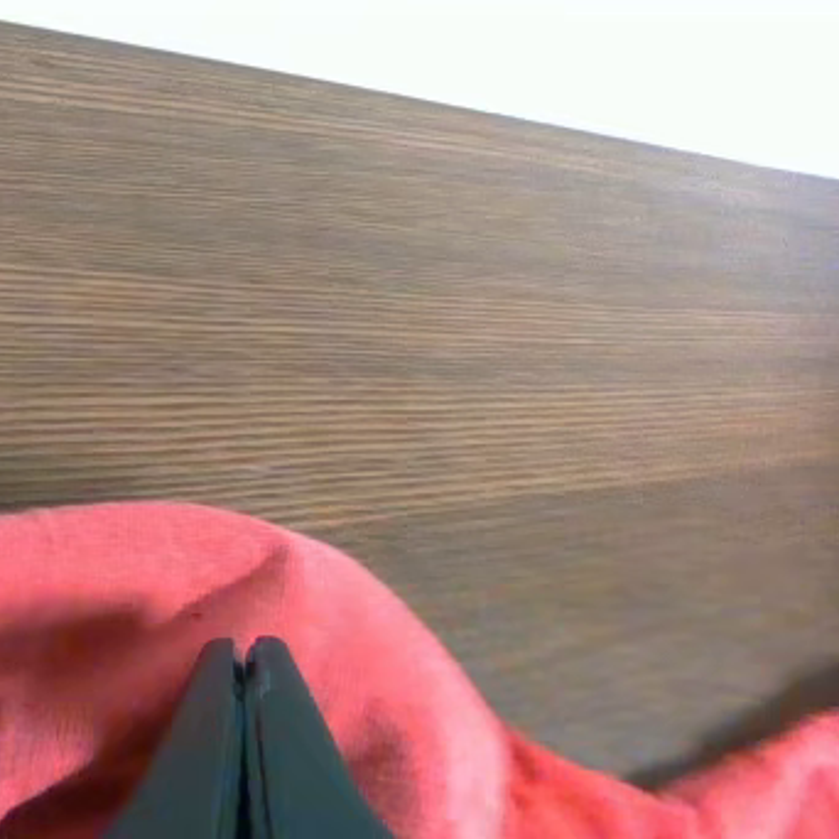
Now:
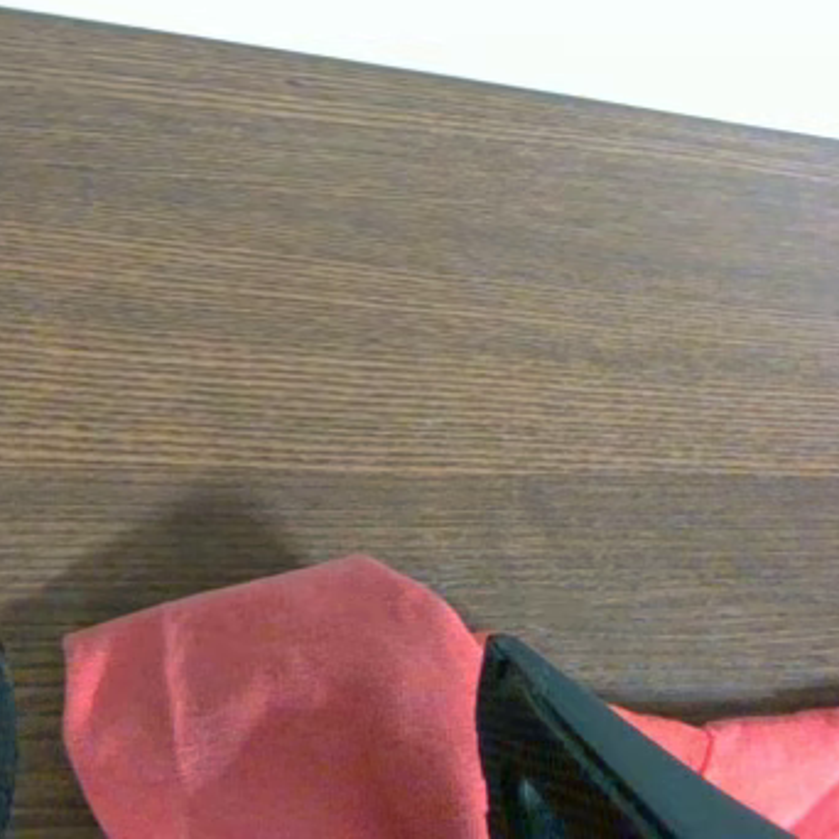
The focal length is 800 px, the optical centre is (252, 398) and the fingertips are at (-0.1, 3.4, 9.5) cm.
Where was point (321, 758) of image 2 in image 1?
out of view
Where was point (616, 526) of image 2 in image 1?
[494, 568]
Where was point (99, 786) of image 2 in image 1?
out of view
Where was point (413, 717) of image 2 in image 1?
out of view
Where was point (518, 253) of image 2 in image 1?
[338, 257]
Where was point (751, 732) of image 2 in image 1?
[697, 792]
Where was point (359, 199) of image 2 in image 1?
[138, 199]
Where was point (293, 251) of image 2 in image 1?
[58, 264]
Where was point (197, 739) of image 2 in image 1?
out of view
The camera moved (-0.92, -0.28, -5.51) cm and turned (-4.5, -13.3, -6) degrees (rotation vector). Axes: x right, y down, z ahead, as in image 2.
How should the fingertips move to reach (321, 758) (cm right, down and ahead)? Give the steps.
In image 1: out of view, so can't triangulate
Depth by eye ≈ 14.9 cm
Right of the camera = (x - centre x) · depth / focal length = (321 - 252) · 14.9 / 800 = 1.3 cm
Down from the camera = (y - centre y) · depth / focal length = (758 - 398) · 14.9 / 800 = 6.7 cm
From the fingertips = (right, down, depth) - fingertips = (1.3, 6.7, 14.9) - (-0.1, 3.4, 9.5) = (1.4, 3.3, 5.4) cm
Would the fingertips close on that exact spot? no
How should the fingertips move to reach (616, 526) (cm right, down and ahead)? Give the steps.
In image 1: (494, 568)
Lens distortion: small
Corrected for the turn = (494, 568) rotated by (4.5, 13.3, 6) degrees = (692, 554)
Shift in x = 692 - 616 = 76 px
Pixels from centre = 692 - 252 = 440 px
Depth = (focal length · move right - pixels from centre · move ahead) / shift = (800 · (-0.92) - 440 · (-5.51)) / 76 = (-736 - (-2424.4)) / 76 = 1688.4 / 76 = 22.2 cm
Right of the camera ≈ 10.2 cm
Down from the camera ≈ 3.6 cm
From the fingertips = (right, down, depth) - fingertips = (10.2, 3.6, 22.2) - (-0.1, 3.4, 9.5) = (10.3, 0.2, 12.7) cm
Would the fingertips close on that exact spot? no
